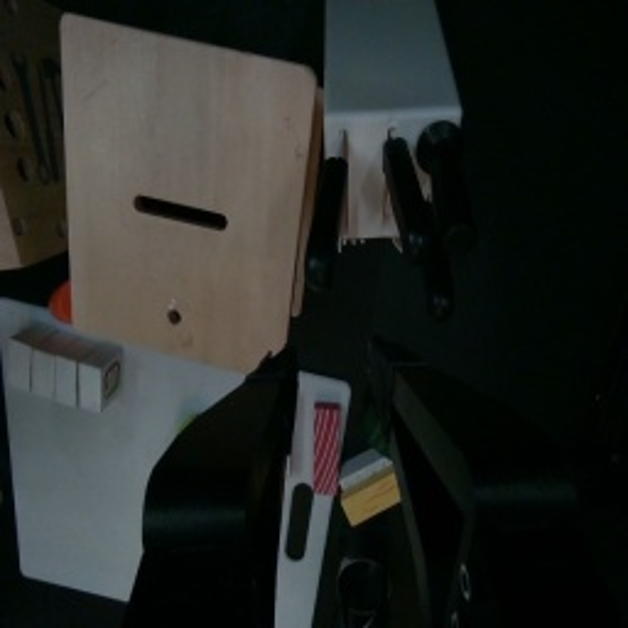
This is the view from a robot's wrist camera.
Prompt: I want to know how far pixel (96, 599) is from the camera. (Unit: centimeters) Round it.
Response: 47

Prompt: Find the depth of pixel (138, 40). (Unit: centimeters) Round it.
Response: 22

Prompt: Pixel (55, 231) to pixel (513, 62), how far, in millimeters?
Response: 358

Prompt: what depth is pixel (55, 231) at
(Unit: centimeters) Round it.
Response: 27

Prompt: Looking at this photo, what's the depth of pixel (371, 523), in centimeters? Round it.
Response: 42

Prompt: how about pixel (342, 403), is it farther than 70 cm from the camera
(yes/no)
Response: No.

